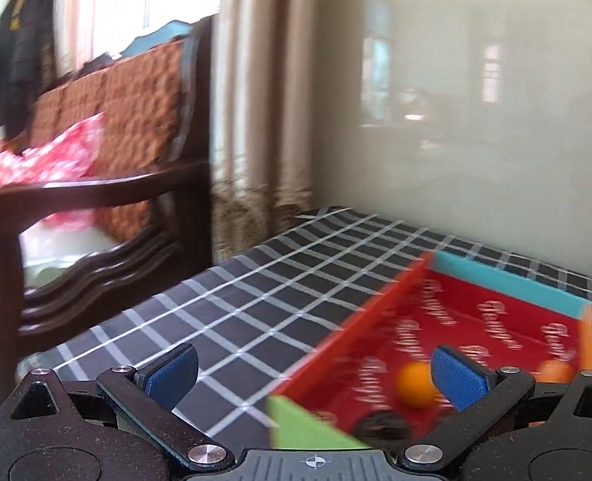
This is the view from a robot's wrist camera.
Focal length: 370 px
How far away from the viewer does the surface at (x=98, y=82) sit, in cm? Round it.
Around 97 cm.

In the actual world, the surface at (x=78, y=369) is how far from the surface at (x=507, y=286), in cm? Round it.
37 cm

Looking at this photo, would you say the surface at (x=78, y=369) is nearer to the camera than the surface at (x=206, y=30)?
Yep.

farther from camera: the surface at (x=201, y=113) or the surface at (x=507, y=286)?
I think the surface at (x=201, y=113).

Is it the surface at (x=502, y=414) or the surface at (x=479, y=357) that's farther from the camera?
The surface at (x=479, y=357) is farther.

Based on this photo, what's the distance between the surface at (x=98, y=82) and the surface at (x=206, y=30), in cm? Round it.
Close to 56 cm.

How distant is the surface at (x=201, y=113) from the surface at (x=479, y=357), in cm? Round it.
Approximately 64 cm.

